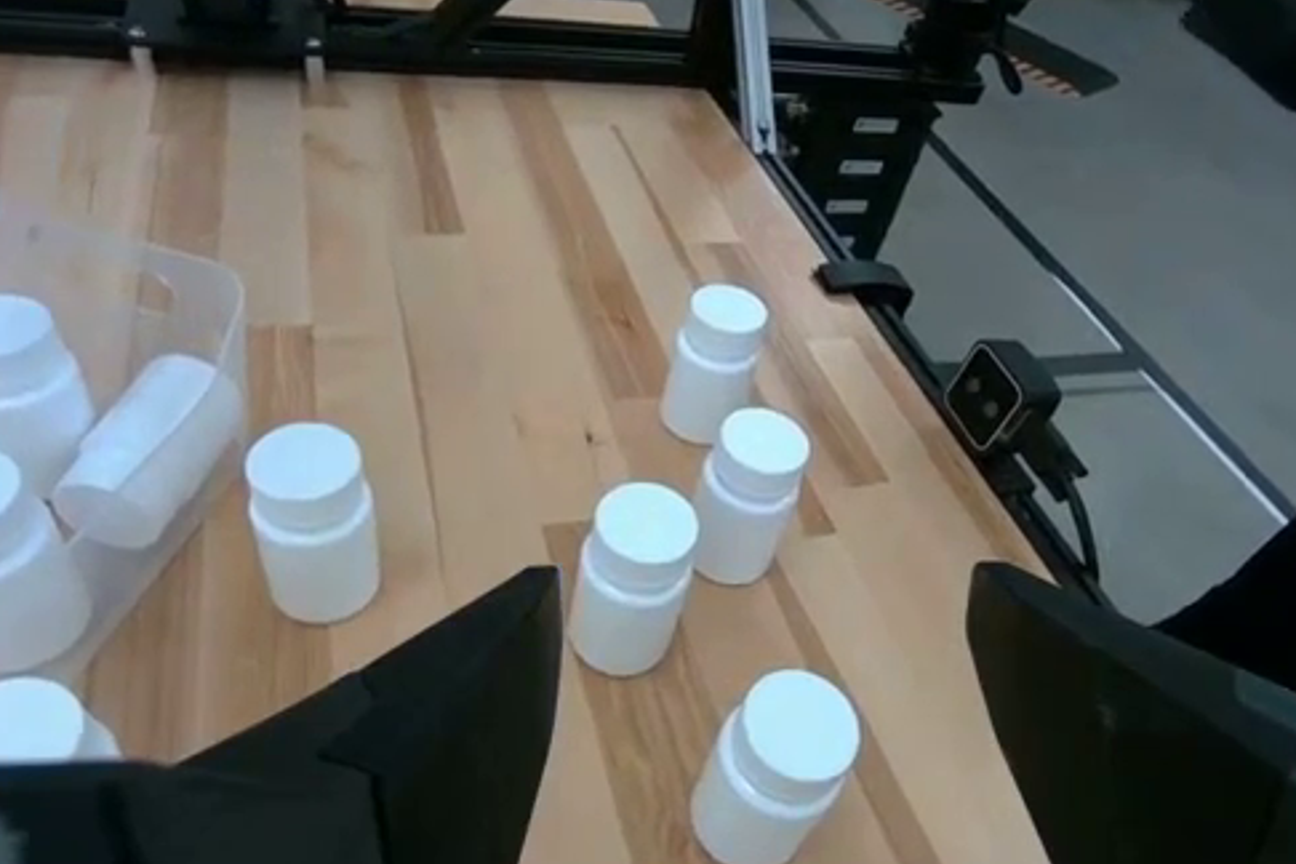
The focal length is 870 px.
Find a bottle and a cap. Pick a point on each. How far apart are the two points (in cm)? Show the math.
Bottle: at (633, 561), depth ≈ 28.5 cm
Cap: at (793, 729), depth ≈ 25.1 cm
Gap across the image ≈ 6.6 cm
Depth gap = 28.5 - 25.1 = 3.4 cm
Distance = sqrt(gap across the image^2 + depth gap^2) = sqrt(6.6^2 + 3.4^2) = 7.4 cm
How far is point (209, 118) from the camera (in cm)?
55.6
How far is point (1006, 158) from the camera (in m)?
2.935
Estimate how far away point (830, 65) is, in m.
0.788
